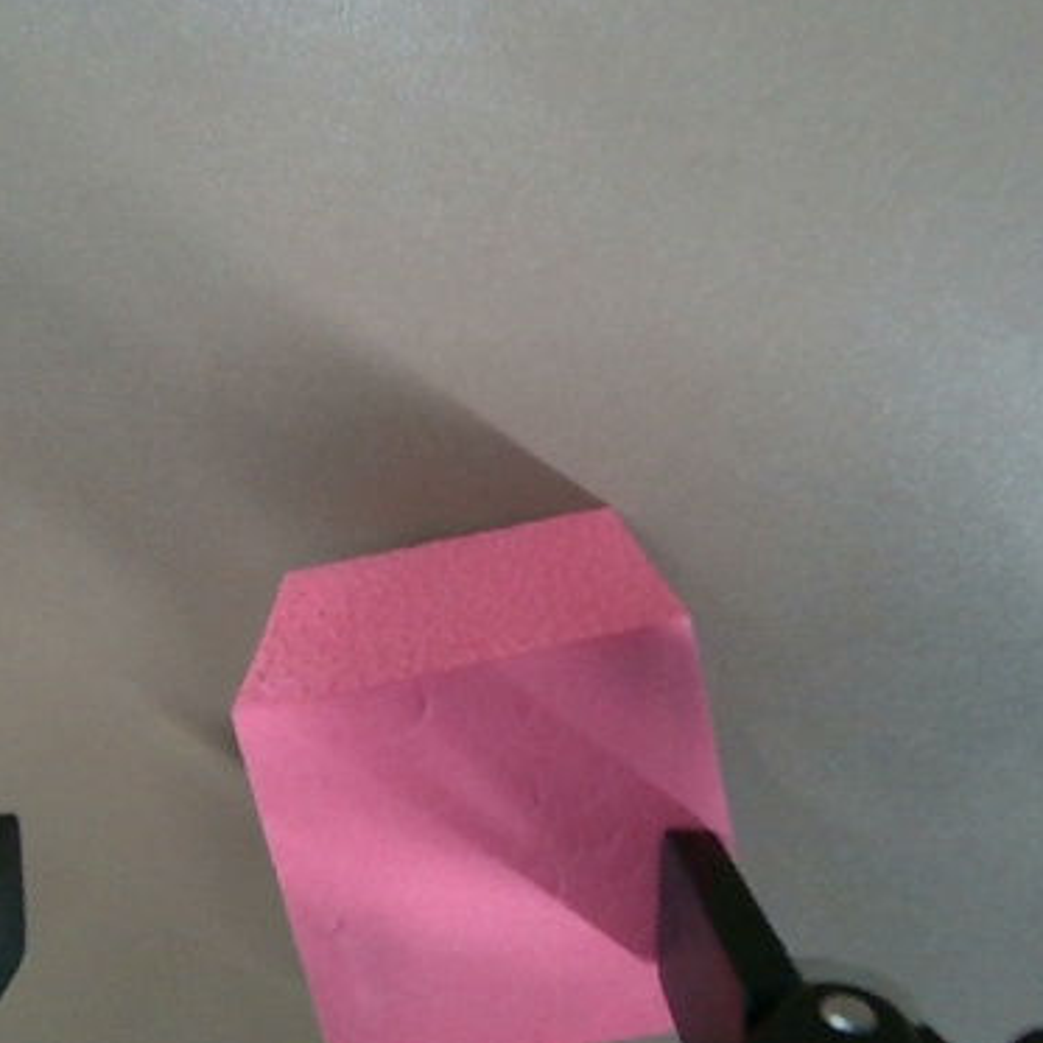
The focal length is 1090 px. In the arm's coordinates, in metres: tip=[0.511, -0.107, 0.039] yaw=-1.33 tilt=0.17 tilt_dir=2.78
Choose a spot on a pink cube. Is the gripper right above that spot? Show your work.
Pink cube: at (482, 823)
Spot straight below the gripper: (340, 880)
Gap right in the image ≈ 0.022 m
Gap up in the image ≈ 0.019 m
Image right, in the arm's axes = (cos(yaw), sin(yaw)) = (cos(-1.33), sin(-1.33)) = (0.238, -0.971)
Image up, in the arm's axes = (-sin(yaw), cos(yaw)) = (0.971, 0.238)
Move = gap right × image right + gap up × image up = 0.022 × (0.238, -0.971) + 0.019 × (0.971, 0.238) = (0.024, -0.017) m
Goal = tip + move = (0.511, -0.107) + (0.024, -0.017) = (0.535, -0.124) m
Length of the move = √(0.024² + (-0.017)²) = 0.029 m
Lined up (within 0.02 m)? 0.029 ≥ 0.02, so no
